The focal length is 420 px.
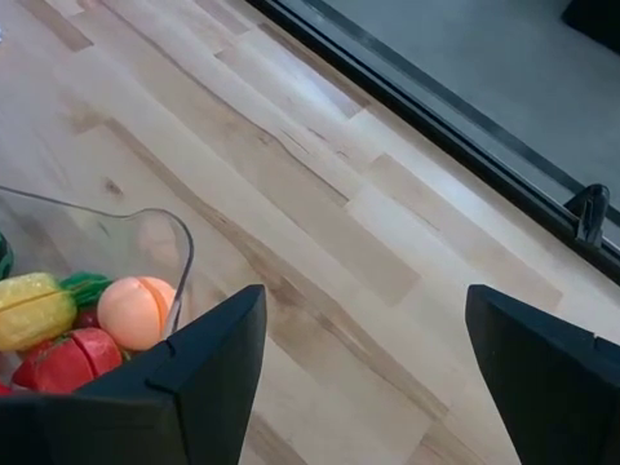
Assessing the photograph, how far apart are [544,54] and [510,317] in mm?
2453

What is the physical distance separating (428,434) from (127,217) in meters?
0.299

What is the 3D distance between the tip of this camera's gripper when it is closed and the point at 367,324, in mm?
246

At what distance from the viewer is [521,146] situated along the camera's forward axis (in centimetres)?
171.2

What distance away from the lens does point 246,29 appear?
1.658ft

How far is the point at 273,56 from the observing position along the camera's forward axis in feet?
1.604

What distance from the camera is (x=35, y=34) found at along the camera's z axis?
45.8 centimetres

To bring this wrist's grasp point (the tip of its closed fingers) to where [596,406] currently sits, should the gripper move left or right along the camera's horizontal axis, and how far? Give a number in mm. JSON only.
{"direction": "right", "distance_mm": 27}

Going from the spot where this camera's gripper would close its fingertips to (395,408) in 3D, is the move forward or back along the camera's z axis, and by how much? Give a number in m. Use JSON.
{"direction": "forward", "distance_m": 0.208}

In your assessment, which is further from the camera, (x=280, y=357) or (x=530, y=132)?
(x=530, y=132)

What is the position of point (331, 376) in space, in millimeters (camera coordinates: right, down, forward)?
(17, 110, 323)

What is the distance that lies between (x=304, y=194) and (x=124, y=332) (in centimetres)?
19.4

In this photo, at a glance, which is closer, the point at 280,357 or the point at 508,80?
the point at 280,357

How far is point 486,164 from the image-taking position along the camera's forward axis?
1.406 feet

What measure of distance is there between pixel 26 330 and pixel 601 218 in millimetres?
481

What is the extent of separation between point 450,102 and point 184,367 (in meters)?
1.925

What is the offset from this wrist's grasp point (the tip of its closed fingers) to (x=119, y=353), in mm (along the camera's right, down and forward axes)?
(-137, 58, 164)

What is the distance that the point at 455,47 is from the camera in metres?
1.989

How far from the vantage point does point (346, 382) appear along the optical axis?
1.053ft

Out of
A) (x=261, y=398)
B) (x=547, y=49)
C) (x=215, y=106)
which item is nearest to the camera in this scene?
(x=261, y=398)

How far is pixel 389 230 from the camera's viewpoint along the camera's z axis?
0.393 metres

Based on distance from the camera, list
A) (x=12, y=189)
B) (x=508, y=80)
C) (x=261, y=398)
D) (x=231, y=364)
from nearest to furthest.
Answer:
1. (x=231, y=364)
2. (x=261, y=398)
3. (x=12, y=189)
4. (x=508, y=80)

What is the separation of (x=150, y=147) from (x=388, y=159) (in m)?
0.233

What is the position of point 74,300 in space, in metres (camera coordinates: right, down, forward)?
(-0.161, 0.046, 0.299)

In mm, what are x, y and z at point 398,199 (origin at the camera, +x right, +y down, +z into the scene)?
(88, -33, 412)

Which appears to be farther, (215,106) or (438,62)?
(438,62)

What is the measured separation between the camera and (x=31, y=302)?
0.913 ft
